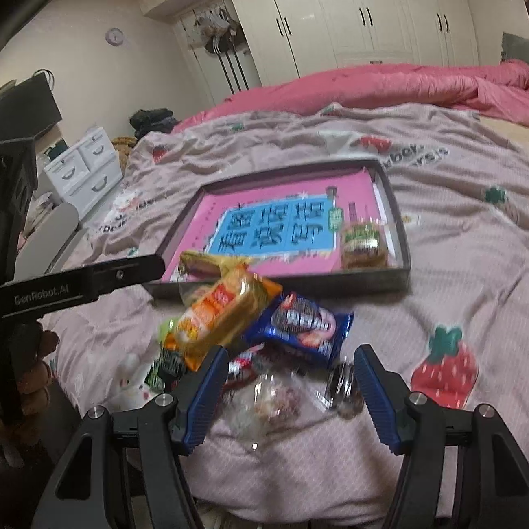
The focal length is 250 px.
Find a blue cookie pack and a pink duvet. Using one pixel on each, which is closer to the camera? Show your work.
Blue cookie pack: pixel (312, 333), depth ≈ 18.4 cm
Pink duvet: pixel (342, 87), depth ≈ 58.5 cm
Compare the depths: 18.4 < 58.5
Answer: blue cookie pack
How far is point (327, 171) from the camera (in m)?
0.358
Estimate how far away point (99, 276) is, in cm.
10.8
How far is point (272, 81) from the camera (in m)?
1.931
